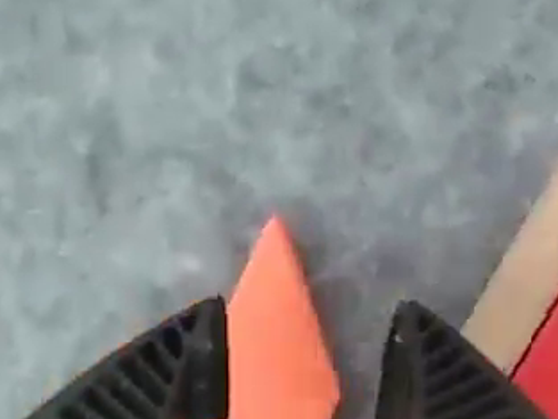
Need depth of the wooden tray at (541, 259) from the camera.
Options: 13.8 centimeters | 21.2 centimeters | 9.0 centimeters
13.8 centimeters
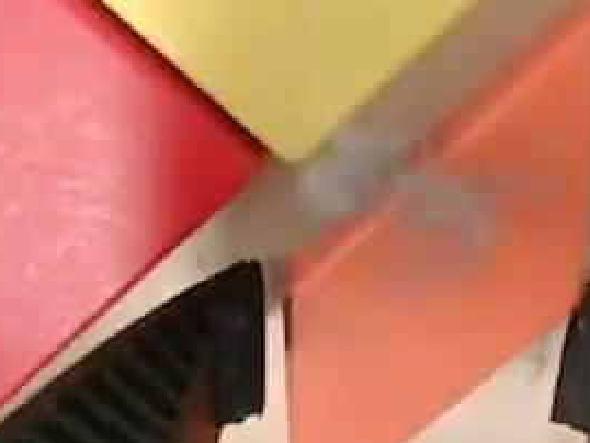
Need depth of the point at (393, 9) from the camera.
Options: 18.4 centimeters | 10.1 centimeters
10.1 centimeters
